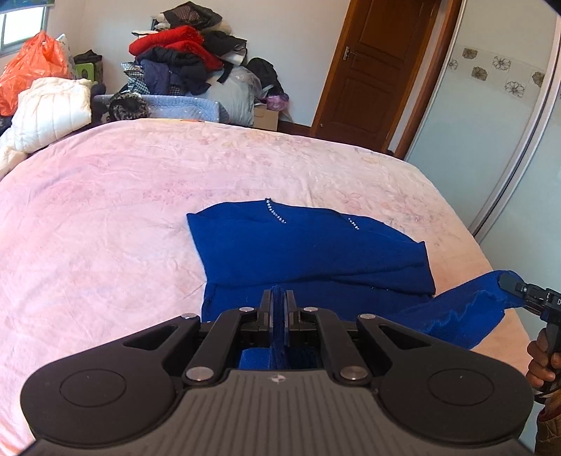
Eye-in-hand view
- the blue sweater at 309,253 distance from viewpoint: 0.44 metres
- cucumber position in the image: not in frame
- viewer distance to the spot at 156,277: 0.34 metres
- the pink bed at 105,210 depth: 0.40 metres
